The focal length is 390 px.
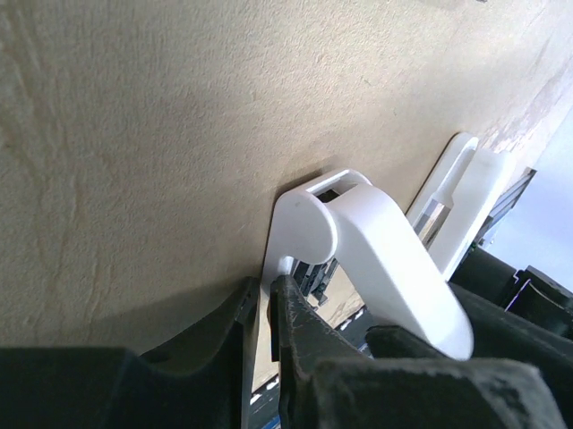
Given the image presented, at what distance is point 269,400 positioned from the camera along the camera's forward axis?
0.243 metres

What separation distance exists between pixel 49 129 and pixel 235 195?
2.14 inches

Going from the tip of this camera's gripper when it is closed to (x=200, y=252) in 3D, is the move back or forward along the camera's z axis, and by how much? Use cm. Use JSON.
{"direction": "back", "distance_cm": 3.1}

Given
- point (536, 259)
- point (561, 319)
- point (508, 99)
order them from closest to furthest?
1. point (508, 99)
2. point (561, 319)
3. point (536, 259)

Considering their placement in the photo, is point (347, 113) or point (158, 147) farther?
point (347, 113)

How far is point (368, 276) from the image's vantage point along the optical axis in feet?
0.392

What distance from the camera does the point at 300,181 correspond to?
0.446 ft

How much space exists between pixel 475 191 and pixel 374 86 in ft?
0.400

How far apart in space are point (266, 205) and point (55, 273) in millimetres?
65

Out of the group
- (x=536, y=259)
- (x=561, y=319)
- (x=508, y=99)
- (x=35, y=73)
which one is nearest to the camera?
(x=35, y=73)

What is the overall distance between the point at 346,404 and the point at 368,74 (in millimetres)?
120

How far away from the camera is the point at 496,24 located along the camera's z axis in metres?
0.188

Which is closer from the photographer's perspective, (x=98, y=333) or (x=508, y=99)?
(x=98, y=333)

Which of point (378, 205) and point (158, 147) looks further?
point (378, 205)

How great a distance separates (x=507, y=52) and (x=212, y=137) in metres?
0.210

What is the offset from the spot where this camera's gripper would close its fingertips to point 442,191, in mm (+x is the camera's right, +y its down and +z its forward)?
(103, -40, 88)

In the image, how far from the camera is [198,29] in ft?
0.253

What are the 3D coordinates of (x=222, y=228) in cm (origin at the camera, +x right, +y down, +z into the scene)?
(-2.0, 0.4, 11.8)

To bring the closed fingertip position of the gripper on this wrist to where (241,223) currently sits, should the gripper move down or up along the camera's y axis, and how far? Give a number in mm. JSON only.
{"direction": "up", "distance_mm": 23}

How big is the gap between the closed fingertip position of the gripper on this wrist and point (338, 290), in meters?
0.099

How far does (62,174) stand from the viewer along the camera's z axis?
0.073 m

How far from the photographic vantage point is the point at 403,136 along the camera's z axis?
0.179m

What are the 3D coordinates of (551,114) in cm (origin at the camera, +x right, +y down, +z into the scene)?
(33.3, -12.5, 47.7)

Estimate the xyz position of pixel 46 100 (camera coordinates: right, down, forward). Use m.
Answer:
(-0.040, -0.019, 0.064)

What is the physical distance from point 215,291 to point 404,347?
0.213ft

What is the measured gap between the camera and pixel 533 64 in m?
0.283

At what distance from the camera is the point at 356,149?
0.504 feet
